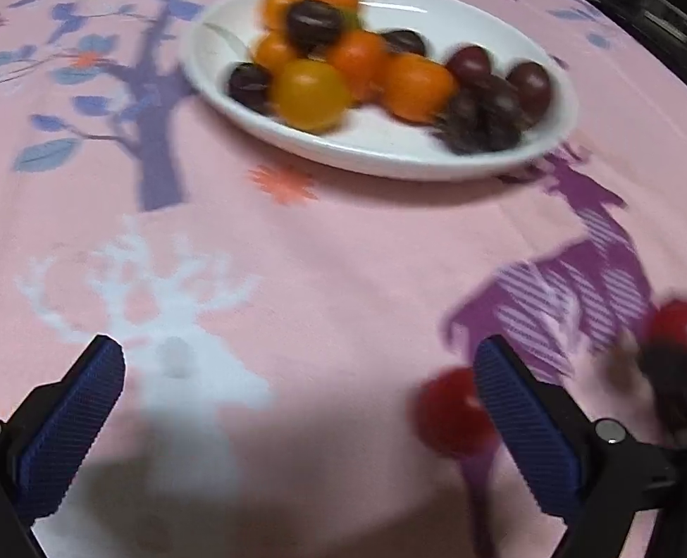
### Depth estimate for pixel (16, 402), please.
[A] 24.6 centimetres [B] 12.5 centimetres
[B] 12.5 centimetres

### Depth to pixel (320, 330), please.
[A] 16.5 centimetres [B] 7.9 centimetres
[A] 16.5 centimetres

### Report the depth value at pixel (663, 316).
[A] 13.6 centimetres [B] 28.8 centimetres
[A] 13.6 centimetres

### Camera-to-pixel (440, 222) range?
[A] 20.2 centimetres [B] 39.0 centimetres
[A] 20.2 centimetres

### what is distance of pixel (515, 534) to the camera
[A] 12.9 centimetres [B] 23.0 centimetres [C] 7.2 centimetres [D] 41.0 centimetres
[A] 12.9 centimetres

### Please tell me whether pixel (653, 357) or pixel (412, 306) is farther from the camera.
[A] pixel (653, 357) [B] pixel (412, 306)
[B] pixel (412, 306)

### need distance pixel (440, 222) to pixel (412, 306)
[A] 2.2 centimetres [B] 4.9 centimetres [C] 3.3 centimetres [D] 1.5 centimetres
[B] 4.9 centimetres

